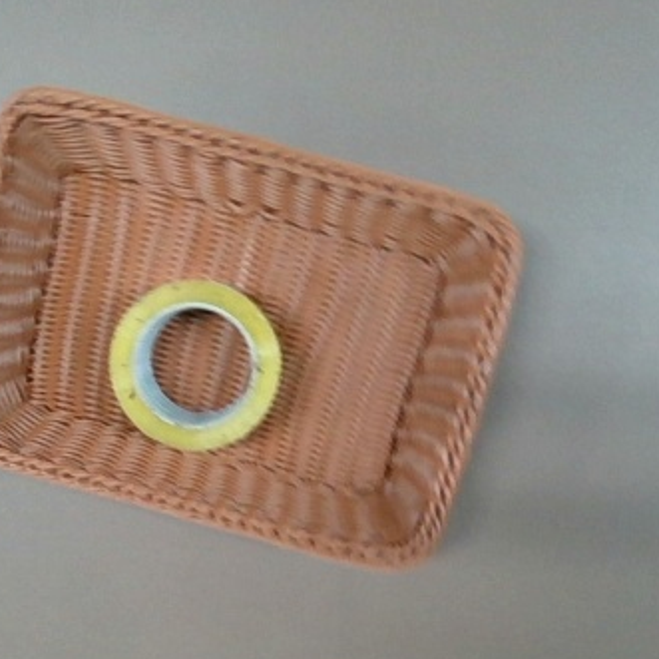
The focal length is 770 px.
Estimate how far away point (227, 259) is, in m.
0.546
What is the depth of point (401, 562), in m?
0.513
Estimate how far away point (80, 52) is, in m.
0.532
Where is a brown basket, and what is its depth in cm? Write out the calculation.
Pixel: (383, 275)
Opposite edges: (171, 511), (271, 144)
Size in the image = sqrt((271 - 171)**2 + (511 - 144)**2) = 380 px
Physical size ~ 24.4 cm
Depth = focal length * physical size / size in the image = 770 * 24.4 / 380 = 49.4 cm
